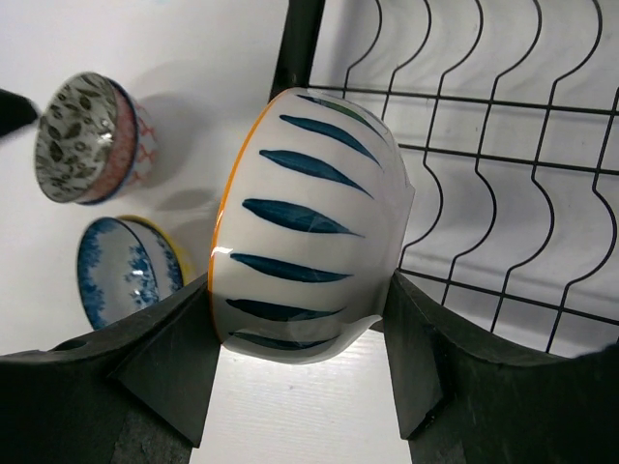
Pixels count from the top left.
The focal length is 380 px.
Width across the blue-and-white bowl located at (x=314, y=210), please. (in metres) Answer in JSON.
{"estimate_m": 0.059}
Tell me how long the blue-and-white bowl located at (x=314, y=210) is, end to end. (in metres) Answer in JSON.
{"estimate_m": 0.091}
